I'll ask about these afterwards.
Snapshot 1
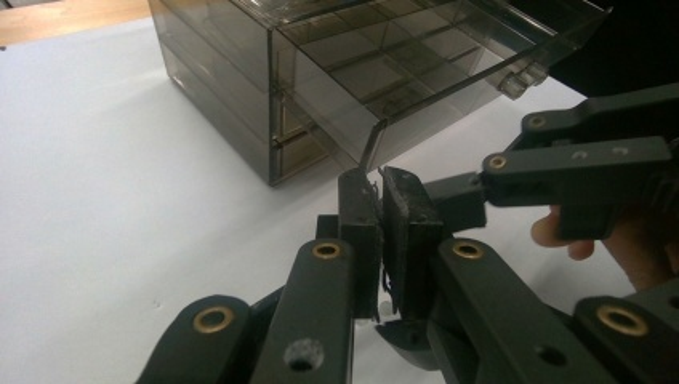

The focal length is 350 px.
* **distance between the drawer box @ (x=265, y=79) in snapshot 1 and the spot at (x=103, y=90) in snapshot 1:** 17 centimeters
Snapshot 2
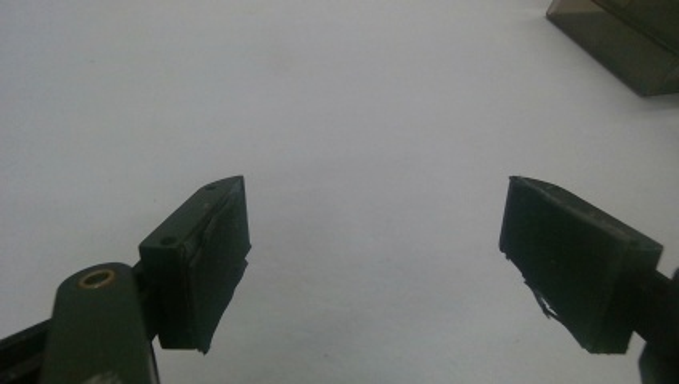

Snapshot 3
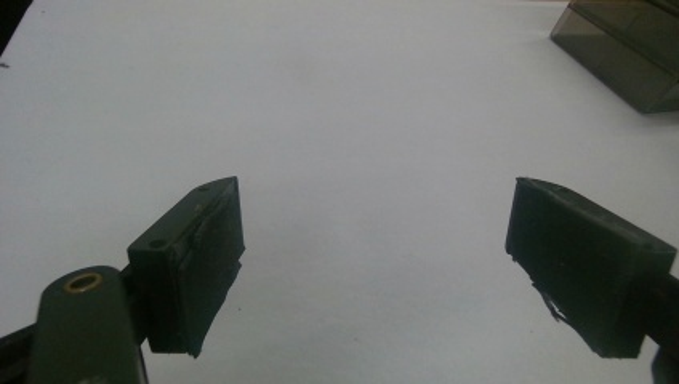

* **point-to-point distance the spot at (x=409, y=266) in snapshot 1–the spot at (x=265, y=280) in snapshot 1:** 12 centimeters
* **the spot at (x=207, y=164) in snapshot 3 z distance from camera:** 20 centimeters
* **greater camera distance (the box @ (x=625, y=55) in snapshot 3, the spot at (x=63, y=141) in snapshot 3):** The box @ (x=625, y=55) in snapshot 3
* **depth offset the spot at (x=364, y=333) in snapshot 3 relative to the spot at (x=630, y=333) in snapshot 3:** 8 centimeters
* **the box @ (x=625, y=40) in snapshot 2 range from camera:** 29 centimeters
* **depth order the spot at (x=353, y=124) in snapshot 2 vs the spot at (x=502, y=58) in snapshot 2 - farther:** The spot at (x=502, y=58) in snapshot 2
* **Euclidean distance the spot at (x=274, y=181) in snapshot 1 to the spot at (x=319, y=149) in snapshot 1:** 4 centimeters
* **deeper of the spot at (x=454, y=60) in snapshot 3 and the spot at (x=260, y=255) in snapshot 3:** The spot at (x=454, y=60) in snapshot 3
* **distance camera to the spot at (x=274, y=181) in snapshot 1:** 22 centimeters
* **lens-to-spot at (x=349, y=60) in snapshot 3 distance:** 30 centimeters
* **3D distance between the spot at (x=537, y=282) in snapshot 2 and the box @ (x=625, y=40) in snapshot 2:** 32 centimeters
